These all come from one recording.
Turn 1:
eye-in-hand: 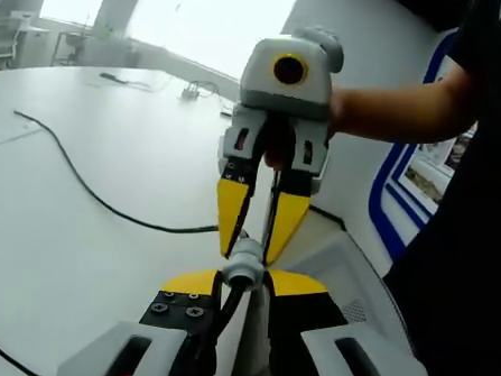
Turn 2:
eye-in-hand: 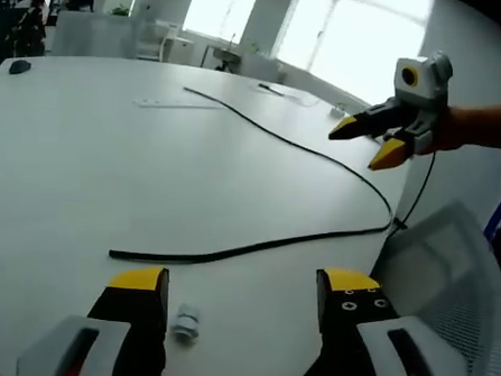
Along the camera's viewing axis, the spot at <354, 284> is 94 mm out.
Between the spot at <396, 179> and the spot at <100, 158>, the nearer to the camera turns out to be the spot at <100, 158>.
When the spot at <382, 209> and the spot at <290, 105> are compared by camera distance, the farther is the spot at <290, 105>.
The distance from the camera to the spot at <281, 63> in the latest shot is 2822 mm.
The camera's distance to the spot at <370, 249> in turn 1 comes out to 1978 mm.
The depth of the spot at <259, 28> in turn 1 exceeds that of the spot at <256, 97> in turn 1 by 1843 mm.
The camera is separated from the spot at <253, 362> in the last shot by 168 mm.
